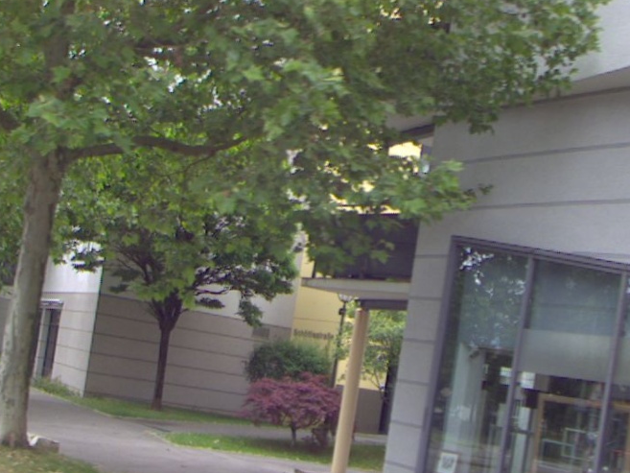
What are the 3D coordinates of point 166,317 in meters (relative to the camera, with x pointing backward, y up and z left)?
(-25.38, -2.10, 4.02)

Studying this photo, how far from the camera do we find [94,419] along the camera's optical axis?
67.8ft

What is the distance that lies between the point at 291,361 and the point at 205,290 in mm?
4545

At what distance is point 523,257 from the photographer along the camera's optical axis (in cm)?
1178

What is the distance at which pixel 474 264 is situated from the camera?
1284 cm

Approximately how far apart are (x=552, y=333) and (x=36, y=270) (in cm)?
609

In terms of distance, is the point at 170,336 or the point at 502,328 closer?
the point at 502,328

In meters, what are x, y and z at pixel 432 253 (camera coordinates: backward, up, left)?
(-13.57, -0.25, -1.64)

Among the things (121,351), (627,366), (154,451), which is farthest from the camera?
(121,351)

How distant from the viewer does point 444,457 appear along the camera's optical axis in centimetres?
1249

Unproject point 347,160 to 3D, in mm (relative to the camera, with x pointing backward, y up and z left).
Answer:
(-8627, 627, -275)

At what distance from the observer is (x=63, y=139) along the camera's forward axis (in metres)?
7.44

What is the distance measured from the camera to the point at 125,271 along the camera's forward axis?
28.4 m

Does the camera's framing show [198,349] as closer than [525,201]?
No

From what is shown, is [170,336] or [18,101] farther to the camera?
[170,336]

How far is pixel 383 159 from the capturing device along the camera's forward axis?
877 cm

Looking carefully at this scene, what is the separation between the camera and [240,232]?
13412 millimetres

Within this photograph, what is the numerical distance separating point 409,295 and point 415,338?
2.22ft

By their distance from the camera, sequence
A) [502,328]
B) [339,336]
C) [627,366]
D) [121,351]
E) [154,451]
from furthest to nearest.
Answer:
[121,351]
[339,336]
[154,451]
[502,328]
[627,366]

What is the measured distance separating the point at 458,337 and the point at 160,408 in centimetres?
1457

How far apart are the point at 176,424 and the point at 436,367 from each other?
38.2ft

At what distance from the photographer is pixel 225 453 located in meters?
18.5

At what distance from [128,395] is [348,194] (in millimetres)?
20495
